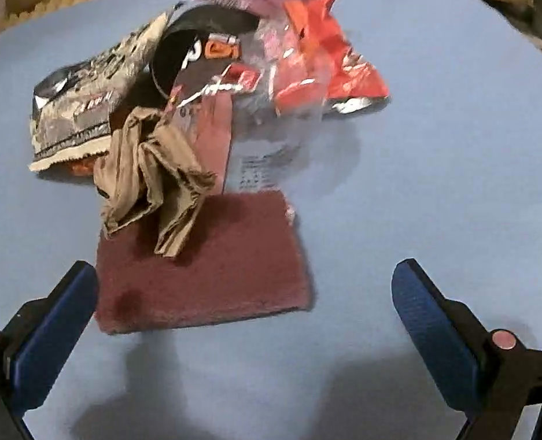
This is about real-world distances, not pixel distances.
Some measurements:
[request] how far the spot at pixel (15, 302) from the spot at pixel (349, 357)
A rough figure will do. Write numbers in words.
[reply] fifteen centimetres
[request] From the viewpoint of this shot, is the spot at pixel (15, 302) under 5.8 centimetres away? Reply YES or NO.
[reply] NO
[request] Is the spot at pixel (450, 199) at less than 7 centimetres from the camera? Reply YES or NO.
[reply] NO
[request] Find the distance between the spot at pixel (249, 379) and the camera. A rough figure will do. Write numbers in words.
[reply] twelve centimetres
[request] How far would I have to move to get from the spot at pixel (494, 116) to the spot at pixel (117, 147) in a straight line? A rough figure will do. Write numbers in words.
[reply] twenty-three centimetres
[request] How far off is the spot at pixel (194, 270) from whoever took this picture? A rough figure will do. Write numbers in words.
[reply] thirteen centimetres
